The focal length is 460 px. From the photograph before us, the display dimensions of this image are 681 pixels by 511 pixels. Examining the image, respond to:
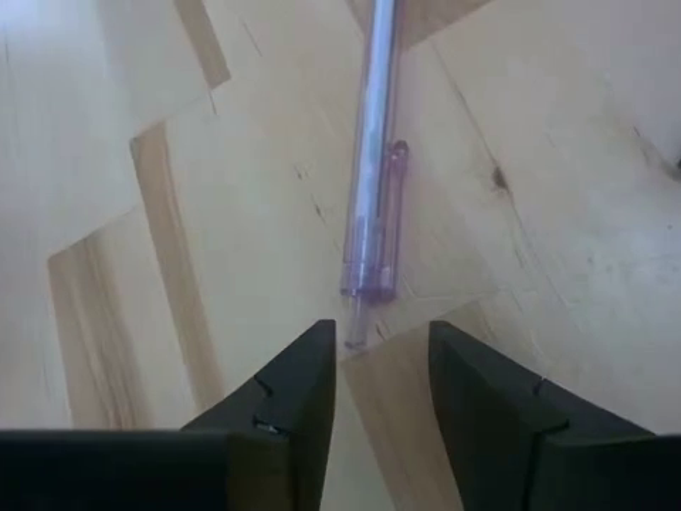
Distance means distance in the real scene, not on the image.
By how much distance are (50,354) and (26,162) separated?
7.8 cm

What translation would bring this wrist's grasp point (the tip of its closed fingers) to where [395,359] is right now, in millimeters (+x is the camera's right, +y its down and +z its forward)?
(3, 6, 4)

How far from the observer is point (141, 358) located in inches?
5.40

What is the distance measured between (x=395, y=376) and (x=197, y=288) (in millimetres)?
64

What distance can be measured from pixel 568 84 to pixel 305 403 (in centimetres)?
10.2

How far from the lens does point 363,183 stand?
0.12m

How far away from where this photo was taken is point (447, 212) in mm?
117

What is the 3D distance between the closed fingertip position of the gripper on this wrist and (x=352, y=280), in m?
0.02

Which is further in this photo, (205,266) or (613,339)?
(205,266)

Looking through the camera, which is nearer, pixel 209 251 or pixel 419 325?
pixel 419 325

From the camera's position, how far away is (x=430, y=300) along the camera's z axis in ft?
0.37

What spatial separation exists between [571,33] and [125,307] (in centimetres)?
14.9

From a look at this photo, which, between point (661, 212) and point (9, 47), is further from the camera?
point (9, 47)

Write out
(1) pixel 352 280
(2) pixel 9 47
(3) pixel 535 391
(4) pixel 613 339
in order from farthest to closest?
(2) pixel 9 47 → (1) pixel 352 280 → (4) pixel 613 339 → (3) pixel 535 391

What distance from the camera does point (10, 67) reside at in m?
0.19

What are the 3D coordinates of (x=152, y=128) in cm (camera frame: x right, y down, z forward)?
(-6.5, -4.4, 15.8)

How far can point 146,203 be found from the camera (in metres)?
0.15

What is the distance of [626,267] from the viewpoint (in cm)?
10.1

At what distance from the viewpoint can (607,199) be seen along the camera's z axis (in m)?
0.11

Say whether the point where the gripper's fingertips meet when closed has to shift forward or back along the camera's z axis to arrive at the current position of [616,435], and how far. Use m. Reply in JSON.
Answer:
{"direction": "back", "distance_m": 0.052}

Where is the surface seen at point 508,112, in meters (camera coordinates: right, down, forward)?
(0.043, -0.037, 0.118)

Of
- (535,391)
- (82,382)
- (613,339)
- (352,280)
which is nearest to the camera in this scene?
(535,391)

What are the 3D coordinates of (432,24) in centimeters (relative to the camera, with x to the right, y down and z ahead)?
(2.6, -6.6, 13.2)

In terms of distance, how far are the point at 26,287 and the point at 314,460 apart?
13.9 centimetres

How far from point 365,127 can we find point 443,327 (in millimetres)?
60

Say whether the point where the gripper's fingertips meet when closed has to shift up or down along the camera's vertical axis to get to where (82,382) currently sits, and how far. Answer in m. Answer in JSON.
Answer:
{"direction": "down", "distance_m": 0.021}

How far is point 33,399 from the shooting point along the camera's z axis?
0.15 metres
